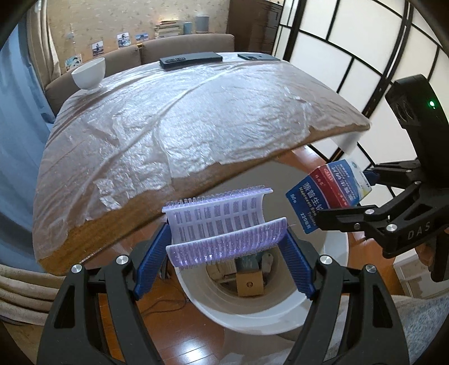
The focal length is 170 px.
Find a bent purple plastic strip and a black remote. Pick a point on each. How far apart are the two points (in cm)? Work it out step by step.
Bent purple plastic strip: at (222, 225), depth ≈ 10.4 cm
Black remote: at (191, 59), depth ≈ 32.9 cm
Difference in the image plane ≈ 32.7 cm
Depth difference = 32.9 - 10.4 = 22.5 cm
Total distance = √(difference in the image plane² + depth difference²) = √(32.7² + 22.5²) = 39.7 cm
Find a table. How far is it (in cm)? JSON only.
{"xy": [182, 118], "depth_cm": 21.3}
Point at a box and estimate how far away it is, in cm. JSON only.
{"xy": [328, 194], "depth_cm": 13.1}
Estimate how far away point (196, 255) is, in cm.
8.7
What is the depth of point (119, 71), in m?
1.032
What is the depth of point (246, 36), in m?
1.300
